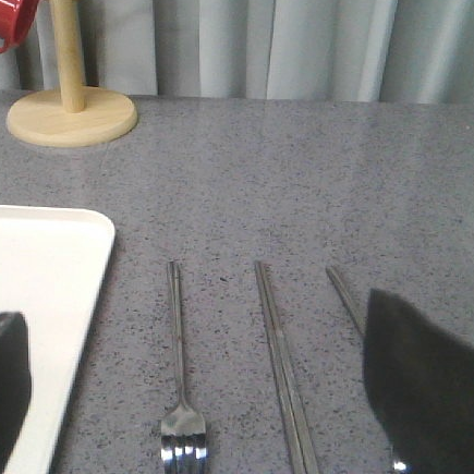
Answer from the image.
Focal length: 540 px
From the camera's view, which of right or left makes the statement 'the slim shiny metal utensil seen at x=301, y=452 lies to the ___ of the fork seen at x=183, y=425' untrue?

left

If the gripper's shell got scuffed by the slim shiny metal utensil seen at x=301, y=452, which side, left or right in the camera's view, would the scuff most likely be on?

right

